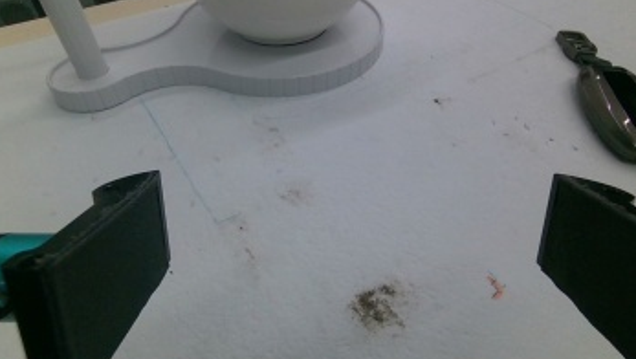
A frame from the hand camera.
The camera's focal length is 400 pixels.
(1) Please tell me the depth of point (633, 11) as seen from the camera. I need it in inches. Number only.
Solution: 14.8
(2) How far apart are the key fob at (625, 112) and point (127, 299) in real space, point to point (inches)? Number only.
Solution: 11.3
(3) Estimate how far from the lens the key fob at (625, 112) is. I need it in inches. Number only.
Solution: 9.5
